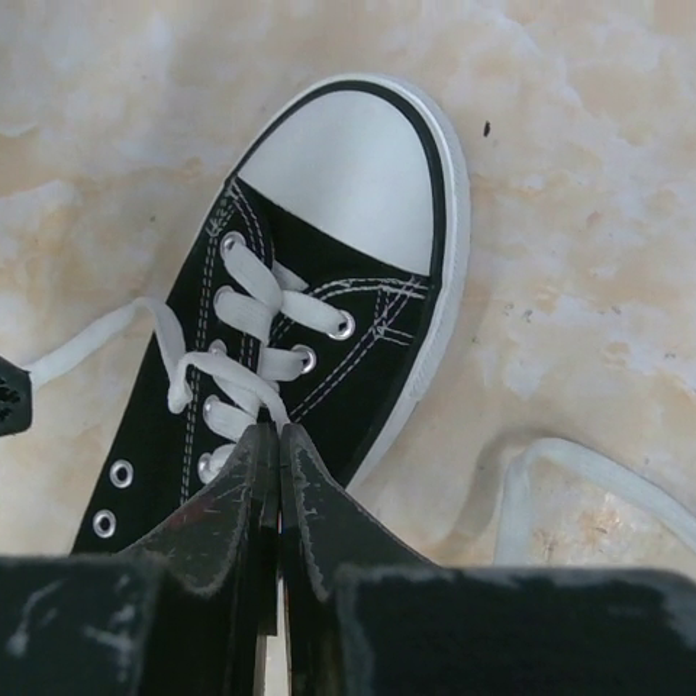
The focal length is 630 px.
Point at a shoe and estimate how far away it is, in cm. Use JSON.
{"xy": [305, 319], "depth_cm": 19.0}
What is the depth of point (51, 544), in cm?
24.5
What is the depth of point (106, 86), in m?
0.25
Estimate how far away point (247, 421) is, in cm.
18.0
